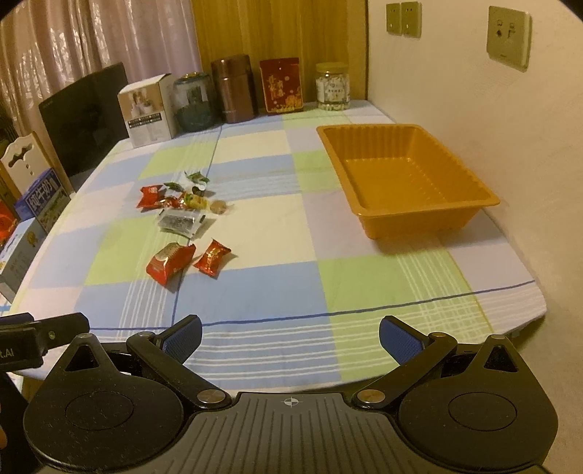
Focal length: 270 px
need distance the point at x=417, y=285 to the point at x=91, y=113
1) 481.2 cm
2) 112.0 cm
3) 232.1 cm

2

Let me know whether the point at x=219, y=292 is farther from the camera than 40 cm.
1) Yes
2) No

2

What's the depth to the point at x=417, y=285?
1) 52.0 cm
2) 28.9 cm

2

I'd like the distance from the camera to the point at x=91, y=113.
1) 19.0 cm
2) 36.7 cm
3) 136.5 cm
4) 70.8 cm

4

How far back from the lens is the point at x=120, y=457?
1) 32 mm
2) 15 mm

1

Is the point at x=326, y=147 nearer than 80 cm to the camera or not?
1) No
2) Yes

2

